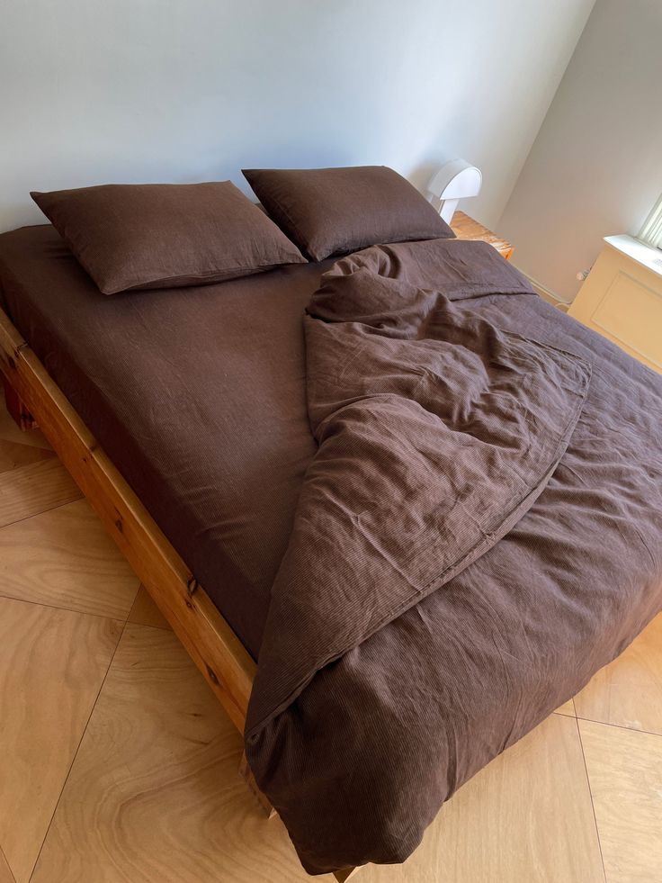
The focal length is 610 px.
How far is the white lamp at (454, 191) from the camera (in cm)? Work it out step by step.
Opposite edges: (476, 166), (435, 209)
Real size ~ 25.4 cm
Size in pixels = sqrt((476 - 435)**2 + (209 - 166)**2) = 59 px
Depth = focal length * real size / size in pixels = 610 * 25.4 / 59 = 262.6 cm
